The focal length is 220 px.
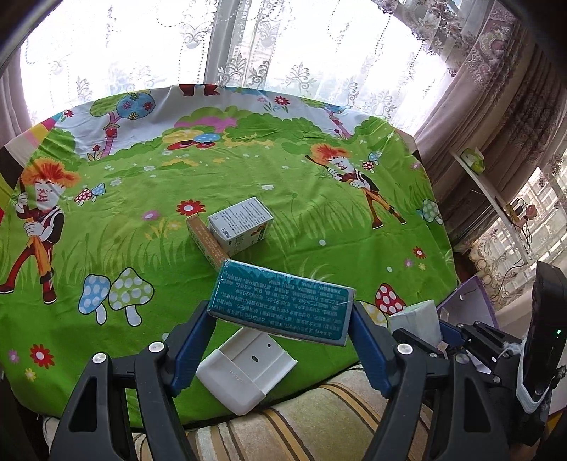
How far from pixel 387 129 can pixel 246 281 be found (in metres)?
0.56

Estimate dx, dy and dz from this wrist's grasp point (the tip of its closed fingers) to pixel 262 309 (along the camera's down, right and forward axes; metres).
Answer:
(-0.005, -0.008, -0.031)

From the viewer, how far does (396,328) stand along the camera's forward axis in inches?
6.44

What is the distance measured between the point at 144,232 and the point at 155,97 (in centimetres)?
38.6

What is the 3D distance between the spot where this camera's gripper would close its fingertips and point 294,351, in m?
0.11

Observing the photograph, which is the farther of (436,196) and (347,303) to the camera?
(436,196)

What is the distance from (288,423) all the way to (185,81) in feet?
2.45

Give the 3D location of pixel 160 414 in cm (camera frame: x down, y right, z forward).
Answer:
(4.8, -3.4, 4.1)

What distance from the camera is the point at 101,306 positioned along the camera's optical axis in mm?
175

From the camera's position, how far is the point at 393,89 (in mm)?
617

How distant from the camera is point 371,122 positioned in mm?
498

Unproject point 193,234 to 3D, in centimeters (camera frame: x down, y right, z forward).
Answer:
(-1.2, -9.7, 23.4)

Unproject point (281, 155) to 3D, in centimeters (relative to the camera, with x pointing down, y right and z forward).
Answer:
(-18.0, 0.3, 41.2)

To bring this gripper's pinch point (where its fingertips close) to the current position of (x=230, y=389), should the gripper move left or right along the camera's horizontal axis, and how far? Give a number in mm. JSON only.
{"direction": "left", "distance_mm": 42}

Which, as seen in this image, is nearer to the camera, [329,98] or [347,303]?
[347,303]

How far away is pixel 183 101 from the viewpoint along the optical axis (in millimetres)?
405

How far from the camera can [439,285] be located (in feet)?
1.07

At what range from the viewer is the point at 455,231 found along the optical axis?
1.26 meters

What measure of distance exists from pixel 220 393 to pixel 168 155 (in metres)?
0.38

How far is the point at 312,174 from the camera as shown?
398mm

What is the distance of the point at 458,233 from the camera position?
123.9cm

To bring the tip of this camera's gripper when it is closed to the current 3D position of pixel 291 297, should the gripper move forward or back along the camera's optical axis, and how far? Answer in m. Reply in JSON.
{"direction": "back", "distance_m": 0.028}

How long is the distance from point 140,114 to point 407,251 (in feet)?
2.10

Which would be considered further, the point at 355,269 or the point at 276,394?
the point at 355,269

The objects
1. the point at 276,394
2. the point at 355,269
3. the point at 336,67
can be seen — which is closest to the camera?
the point at 276,394

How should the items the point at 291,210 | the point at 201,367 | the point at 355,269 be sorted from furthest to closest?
the point at 291,210 → the point at 355,269 → the point at 201,367

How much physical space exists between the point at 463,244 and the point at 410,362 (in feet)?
6.11
